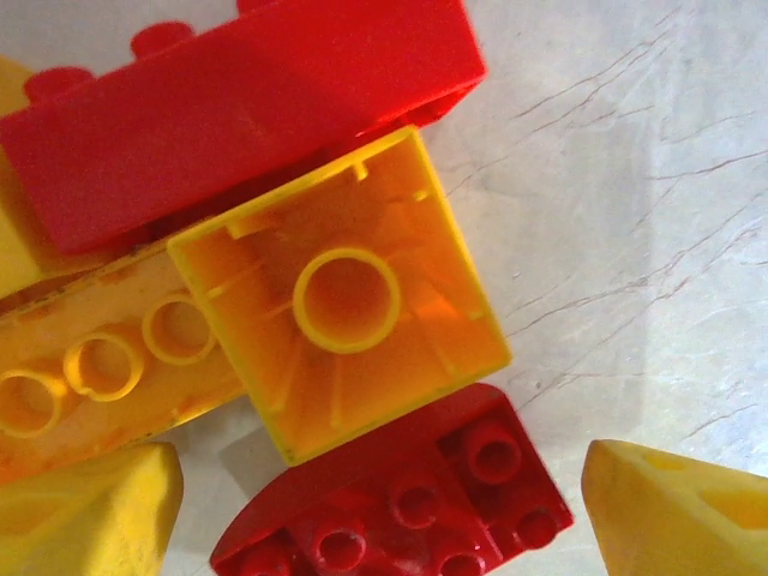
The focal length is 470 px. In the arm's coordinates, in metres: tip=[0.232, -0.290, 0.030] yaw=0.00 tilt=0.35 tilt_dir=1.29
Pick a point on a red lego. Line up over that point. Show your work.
Red lego: at (217, 108)
Going straight down, the gripper lands at: (381, 467)
Error right in the picture ≈ -0.024 m
Error up in the picture ≈ 0.062 m
Picture right, in the arm's axes = (cos(yaw), sin(yaw)) = (cos(0.00), sin(0.00)) = (1.000, 0.000)
Picture up, in the arm's axes = (-sin(yaw), cos(yaw)) = (0.000, 1.000)
Move = error right × picture right + error up × picture up = -0.024 × (1.000, 0.000) + 0.062 × (0.000, 1.000) = (-0.024, 0.062) m
Target = tip + move = (0.232, -0.290) + (-0.024, 0.062) = (0.208, -0.228) m
Length of the move = √((-0.024)² + 0.062²) = 0.066 m
Lined up before moving (within 0.02 m)? 0.066 ≥ 0.02, so no
